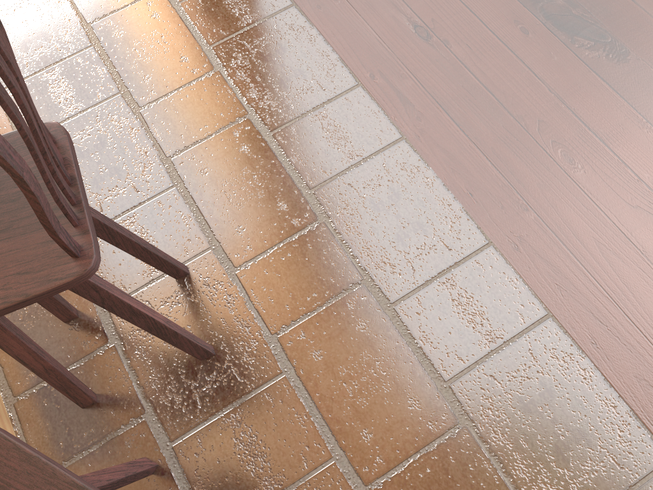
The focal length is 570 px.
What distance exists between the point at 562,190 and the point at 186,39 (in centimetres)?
162

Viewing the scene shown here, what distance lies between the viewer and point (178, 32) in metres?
2.41

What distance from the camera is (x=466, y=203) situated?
200cm

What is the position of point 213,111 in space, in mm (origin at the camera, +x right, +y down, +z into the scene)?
(-446, -527, 2230)

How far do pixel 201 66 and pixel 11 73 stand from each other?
5.18 ft

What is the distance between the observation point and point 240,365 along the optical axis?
182 cm

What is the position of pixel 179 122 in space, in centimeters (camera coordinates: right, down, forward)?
(-58, -48, 222)

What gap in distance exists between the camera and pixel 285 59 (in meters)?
2.31

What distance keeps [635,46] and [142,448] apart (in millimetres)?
2317

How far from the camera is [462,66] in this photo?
2.24 meters

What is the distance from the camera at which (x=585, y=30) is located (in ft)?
7.45

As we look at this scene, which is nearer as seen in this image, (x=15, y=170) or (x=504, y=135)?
(x=15, y=170)

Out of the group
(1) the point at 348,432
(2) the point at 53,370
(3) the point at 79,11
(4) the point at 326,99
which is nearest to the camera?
(2) the point at 53,370

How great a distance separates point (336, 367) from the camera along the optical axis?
70.9 inches

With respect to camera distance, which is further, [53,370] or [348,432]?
[348,432]

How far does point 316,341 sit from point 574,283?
0.87 m

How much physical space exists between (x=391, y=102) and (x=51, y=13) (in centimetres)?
157

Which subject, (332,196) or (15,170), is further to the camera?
(332,196)

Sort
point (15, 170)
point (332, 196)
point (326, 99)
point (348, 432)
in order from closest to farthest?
point (15, 170) → point (348, 432) → point (332, 196) → point (326, 99)

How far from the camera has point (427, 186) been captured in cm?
204

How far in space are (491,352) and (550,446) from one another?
315 mm

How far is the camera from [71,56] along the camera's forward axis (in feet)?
7.84

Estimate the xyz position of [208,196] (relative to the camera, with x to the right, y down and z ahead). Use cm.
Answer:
(-43, -18, 208)
